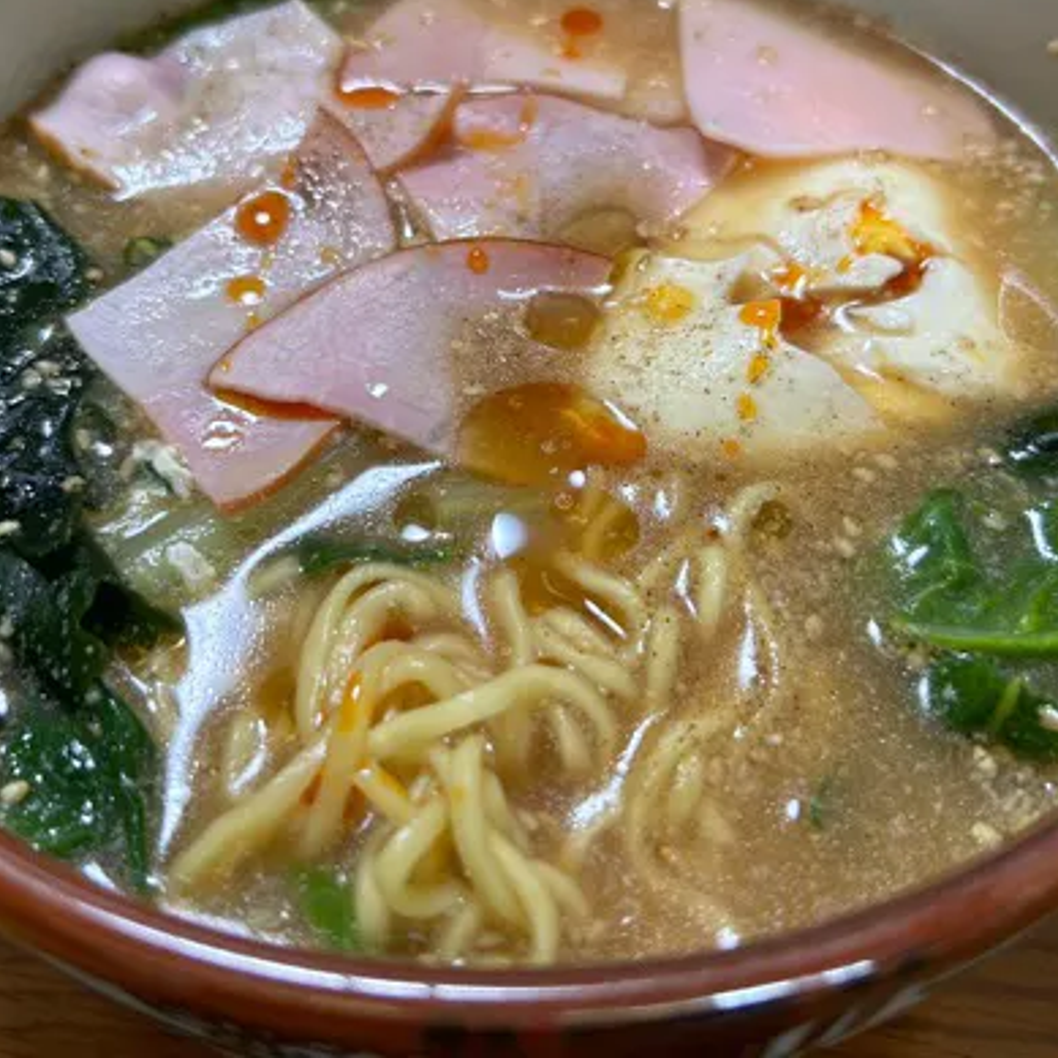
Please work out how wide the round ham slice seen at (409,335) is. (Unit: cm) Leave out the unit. 2.4
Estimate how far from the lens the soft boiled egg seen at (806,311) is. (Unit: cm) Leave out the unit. 29.2
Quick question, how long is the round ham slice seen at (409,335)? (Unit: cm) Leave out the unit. 4.8
